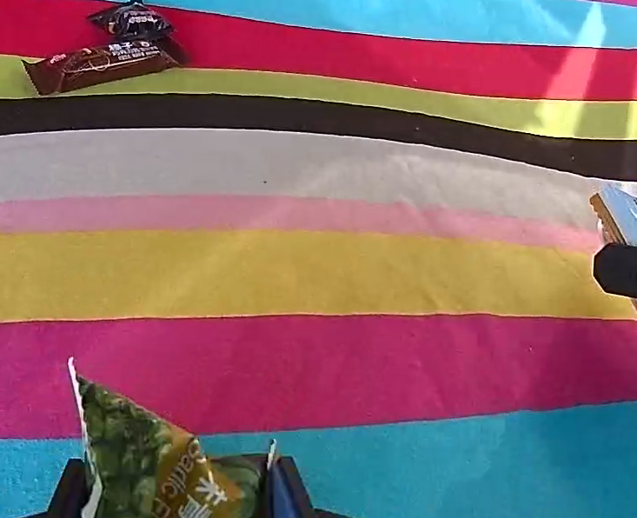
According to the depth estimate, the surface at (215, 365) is 154 millimeters from the camera.
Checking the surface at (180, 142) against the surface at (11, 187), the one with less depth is the surface at (11, 187).
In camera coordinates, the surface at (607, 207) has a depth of 185 millimeters.
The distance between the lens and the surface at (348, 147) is 276 millimeters.
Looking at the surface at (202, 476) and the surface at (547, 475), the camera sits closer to the surface at (202, 476).
